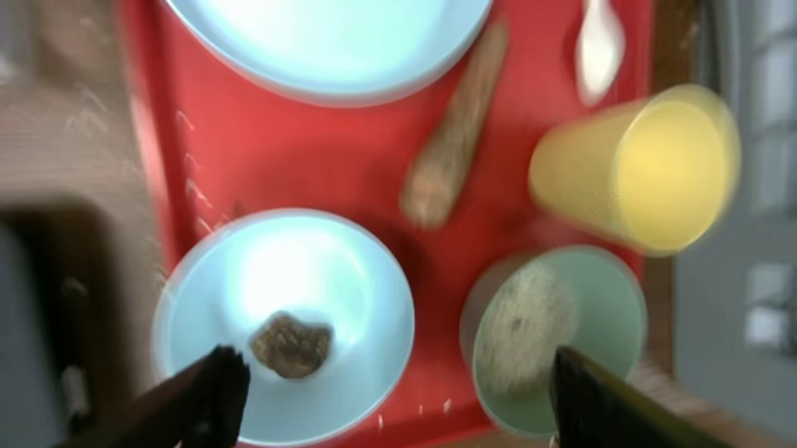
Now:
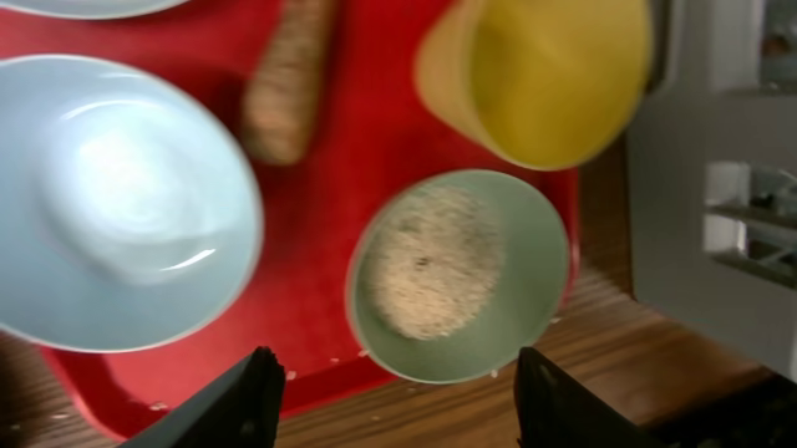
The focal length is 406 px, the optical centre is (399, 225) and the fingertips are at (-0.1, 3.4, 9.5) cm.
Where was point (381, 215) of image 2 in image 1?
[492, 278]
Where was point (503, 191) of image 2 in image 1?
[588, 270]
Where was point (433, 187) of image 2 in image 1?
[537, 260]
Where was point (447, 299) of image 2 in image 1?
[532, 358]
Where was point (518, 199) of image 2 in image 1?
[600, 278]
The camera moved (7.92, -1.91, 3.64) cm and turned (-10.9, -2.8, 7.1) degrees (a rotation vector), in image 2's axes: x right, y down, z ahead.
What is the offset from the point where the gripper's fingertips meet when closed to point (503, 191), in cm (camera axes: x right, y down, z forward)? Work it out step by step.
In image 1: (588, 270)
Lens distortion: small
With the camera's turn undone = (588, 270) rotated by (10.9, 2.8, -7.1) degrees = (613, 167)
Shift in x = 613 - 503 = 110 px
Pixels from centre = 613 - 399 = 214 px
Depth = (focal length · move right - pixels from centre · move ahead) / shift = (406 · 7.92 - 214 · 3.64) / 110 = (3215.52 - 778.96) / 110 = 2436.56 / 110 = 22.2 cm
Right of the camera = (x - centre x) · depth / focal length = (503 - 399) · 22.2 / 406 = 5.7 cm
Down from the camera = (y - centre y) · depth / focal length = (191 - 225) · 22.2 / 406 = -1.9 cm
From the fingertips = (right, down, depth) - fingertips = (5.7, -1.9, 22.2) - (-0.1, 3.4, 9.5) = (5.8, -5.3, 12.7) cm
Between the fingers? no
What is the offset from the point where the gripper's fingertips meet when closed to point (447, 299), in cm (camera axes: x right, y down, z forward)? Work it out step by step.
In image 1: (532, 358)
Lens distortion: small
With the camera's turn undone = (532, 358) rotated by (10.9, 2.8, -7.1) degrees = (559, 260)
Shift in x = 559 - 447 = 112 px
Pixels from centre = 559 - 399 = 160 px
Depth = (focal length · move right - pixels from centre · move ahead) / shift = (406 · 7.92 - 160 · 3.64) / 112 = (3215.52 - 582.4) / 112 = 2633.12 / 112 = 23.5 cm
Right of the camera = (x - centre x) · depth / focal length = (447 - 399) · 23.5 / 406 = 2.8 cm
Down from the camera = (y - centre y) · depth / focal length = (299 - 225) · 23.5 / 406 = 4.3 cm
From the fingertips = (right, down, depth) - fingertips = (2.8, 4.3, 23.5) - (-0.1, 3.4, 9.5) = (2.9, 0.9, 14.0) cm
Between the fingers? no
